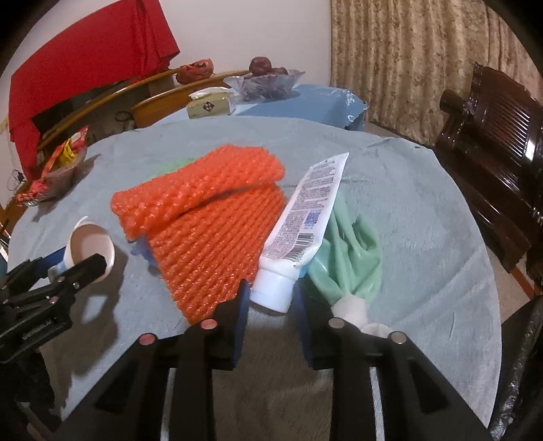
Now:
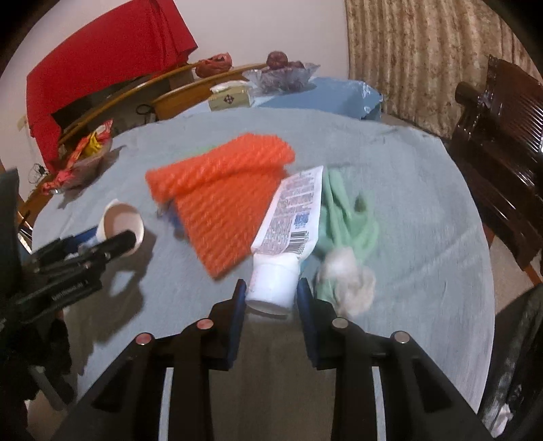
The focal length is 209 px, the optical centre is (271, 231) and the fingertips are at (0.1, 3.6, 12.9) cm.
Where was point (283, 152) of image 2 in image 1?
[272, 167]
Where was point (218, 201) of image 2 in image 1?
[198, 233]
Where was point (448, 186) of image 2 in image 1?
[448, 204]
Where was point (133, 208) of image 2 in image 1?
[103, 229]
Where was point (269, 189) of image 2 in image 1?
[257, 213]
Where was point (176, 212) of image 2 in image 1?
[149, 248]
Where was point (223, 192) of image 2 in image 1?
[205, 221]
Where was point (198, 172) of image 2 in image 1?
[174, 198]
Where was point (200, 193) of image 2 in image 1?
[177, 225]
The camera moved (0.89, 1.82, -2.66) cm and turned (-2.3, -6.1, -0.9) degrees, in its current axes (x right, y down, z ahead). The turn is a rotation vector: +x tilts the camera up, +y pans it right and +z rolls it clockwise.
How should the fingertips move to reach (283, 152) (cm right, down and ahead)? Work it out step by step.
In image 1: (272, 167)
Lens distortion: small
Without the rotation = (272, 167) rotated by (2.3, 6.1, 0.9) degrees = (296, 157)
Shift in x = 296 - 283 = 13 px
Pixels from centre = 296 - 271 = 25 px
Depth = (focal length * move right - pixels from centre * move ahead) / shift = (209 * 0.89 - 25 * (-2.66)) / 13 = (186.01 - (-66.5)) / 13 = 252.51 / 13 = 19.4 cm
Right of the camera: about 1.1 cm
Down from the camera: about -7.7 cm
Offset = (right, down, depth) - fingertips = (1.1, -7.7, 19.4) - (0.1, 3.6, 12.9) = (1.0, -11.3, 6.5) cm
Is that point where the fingertips would close? no
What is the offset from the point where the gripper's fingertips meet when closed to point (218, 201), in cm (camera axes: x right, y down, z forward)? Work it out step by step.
In image 1: (198, 233)
Lens distortion: small
Without the rotation = (198, 233) rotated by (2.3, 6.1, 0.9) degrees = (222, 224)
Shift in y = 224 - 201 = 23 px
Pixels from centre = 224 - 231 = -7 px
Depth = (focal length * move down - pixels from centre * move ahead) / shift = (209 * 1.82 - (-7) * (-2.66)) / 23 = (380.38 - 18.62) / 23 = 361.76 / 23 = 15.7 cm
Right of the camera: about -4.2 cm
Down from the camera: about -2.3 cm
Offset = (right, down, depth) - fingertips = (-4.2, -2.3, 15.7) - (0.1, 3.6, 12.9) = (-4.3, -5.9, 2.8) cm
Is that point where the fingertips would close? no
